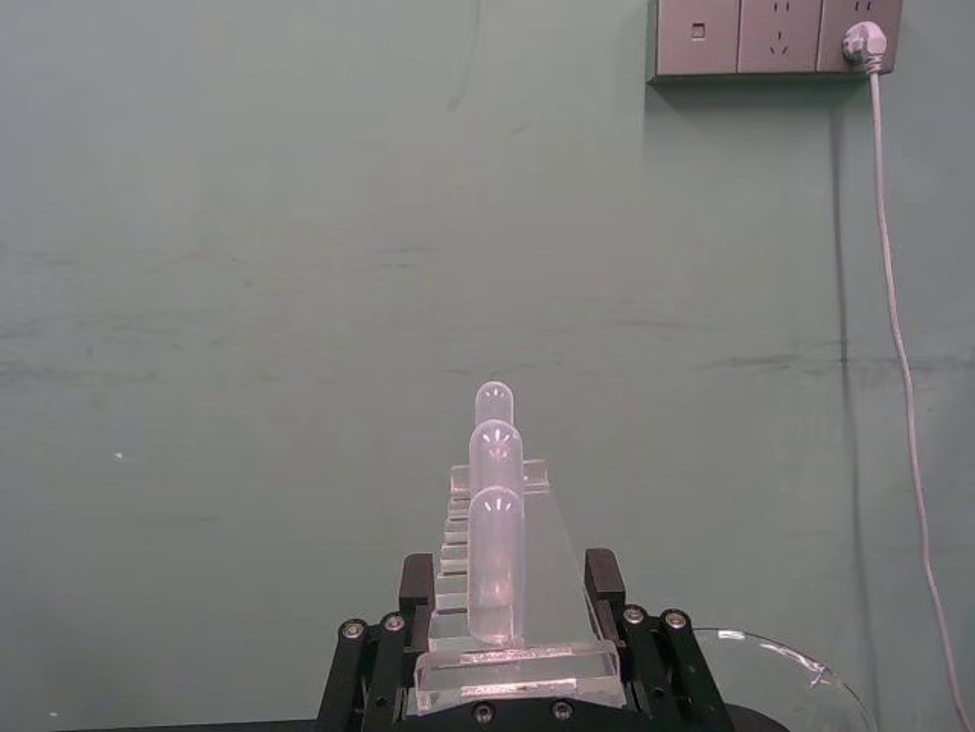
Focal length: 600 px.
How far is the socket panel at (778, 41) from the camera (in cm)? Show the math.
Real span ~ 25.5 cm
Edge pixels: (648, 41), (896, 41)
Span in the image = 896 - 648 = 248 px
Depth = focal length * real span / span in the image = 600 * 25.5 / 248 = 61.7 cm
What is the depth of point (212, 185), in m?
0.654
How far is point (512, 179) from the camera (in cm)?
66.3
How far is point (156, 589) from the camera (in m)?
0.759
